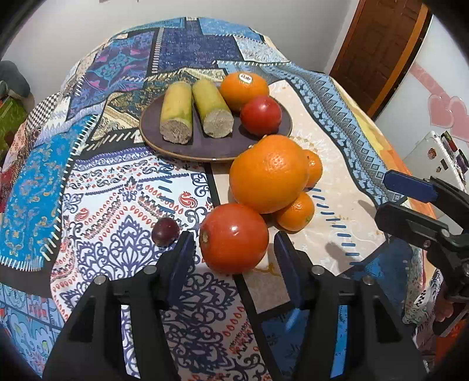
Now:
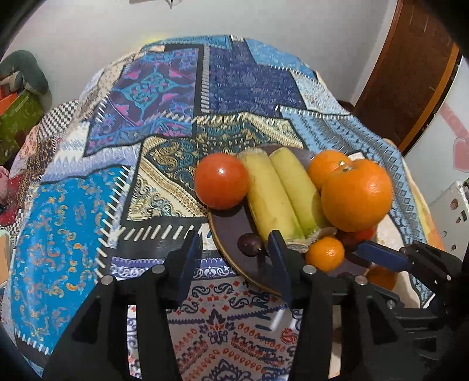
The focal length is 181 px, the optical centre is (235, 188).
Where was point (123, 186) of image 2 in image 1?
[91, 124]
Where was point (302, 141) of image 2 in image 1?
hidden
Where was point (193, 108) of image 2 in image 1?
[146, 72]
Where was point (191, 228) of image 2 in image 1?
[129, 133]
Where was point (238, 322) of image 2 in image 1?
[146, 184]
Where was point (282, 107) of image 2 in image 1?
[219, 61]
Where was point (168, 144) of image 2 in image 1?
[124, 95]
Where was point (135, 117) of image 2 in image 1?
[104, 86]
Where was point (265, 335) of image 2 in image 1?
[166, 195]
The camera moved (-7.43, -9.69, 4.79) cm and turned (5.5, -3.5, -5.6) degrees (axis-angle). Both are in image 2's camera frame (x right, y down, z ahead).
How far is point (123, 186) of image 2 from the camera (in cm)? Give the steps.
Match in image 1: (91, 124)
Lens distortion: too large to triangulate
Estimated depth ≈ 17.3 cm
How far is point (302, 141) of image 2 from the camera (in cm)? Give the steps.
Match in image 1: hidden, so can't triangulate
Estimated depth ≈ 25.1 cm
